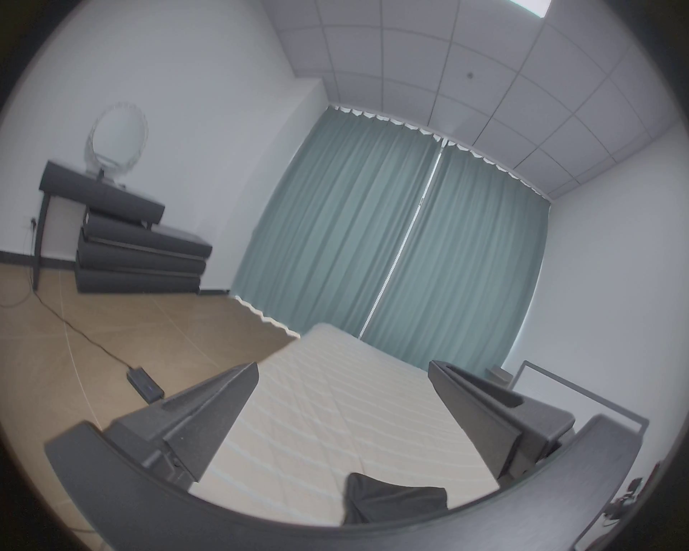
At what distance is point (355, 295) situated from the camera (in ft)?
6.125

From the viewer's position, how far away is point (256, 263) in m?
2.066

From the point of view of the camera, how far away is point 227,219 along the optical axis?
5.387 feet

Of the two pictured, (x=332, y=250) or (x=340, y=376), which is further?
(x=332, y=250)

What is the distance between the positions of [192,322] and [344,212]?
1.771 meters

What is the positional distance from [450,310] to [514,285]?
0.843 m

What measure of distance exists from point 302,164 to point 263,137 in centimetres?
56.8

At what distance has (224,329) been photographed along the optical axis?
1415mm

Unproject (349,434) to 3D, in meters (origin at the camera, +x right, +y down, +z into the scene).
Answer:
(0.016, 0.506, 0.482)

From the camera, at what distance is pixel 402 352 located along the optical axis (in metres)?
1.752

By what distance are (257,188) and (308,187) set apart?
0.586 m

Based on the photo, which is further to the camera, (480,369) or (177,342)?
(480,369)

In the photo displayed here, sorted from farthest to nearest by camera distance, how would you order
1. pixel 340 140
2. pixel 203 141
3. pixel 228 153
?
pixel 340 140, pixel 228 153, pixel 203 141

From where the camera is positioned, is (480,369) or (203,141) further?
(480,369)

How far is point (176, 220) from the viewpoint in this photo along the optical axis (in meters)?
1.406

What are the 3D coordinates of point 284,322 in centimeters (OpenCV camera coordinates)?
(-66.6, 52.1, 197.8)

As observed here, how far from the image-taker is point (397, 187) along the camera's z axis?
6.086ft

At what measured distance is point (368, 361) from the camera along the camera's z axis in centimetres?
118.4

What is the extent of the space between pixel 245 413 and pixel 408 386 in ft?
3.195

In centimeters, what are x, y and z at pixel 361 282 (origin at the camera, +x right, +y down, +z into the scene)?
(16.9, 6.8, 186.6)

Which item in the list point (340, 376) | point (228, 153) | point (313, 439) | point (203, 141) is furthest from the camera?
point (228, 153)

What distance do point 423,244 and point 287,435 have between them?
183.7cm

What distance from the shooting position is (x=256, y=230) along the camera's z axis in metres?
2.087
